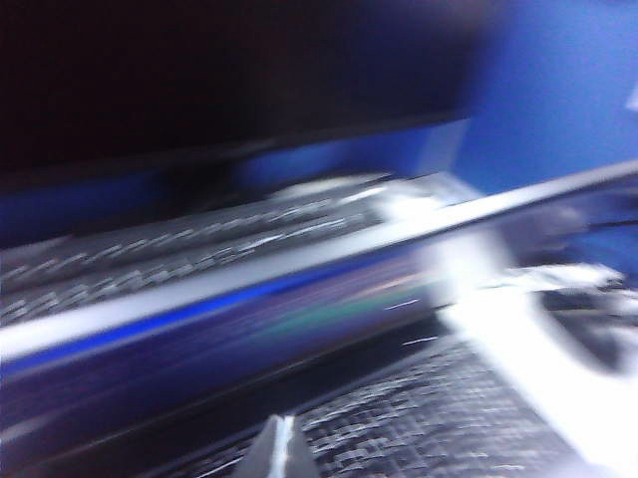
> I'd like the distance from the camera to point (102, 23).
0.253 m
> In this picture, how far from the camera is point (465, 363)?
0.386 m
> From where this photo was taken, how far away is point (620, 423)?
0.386 m
> the depth at point (575, 267)?
0.563 m
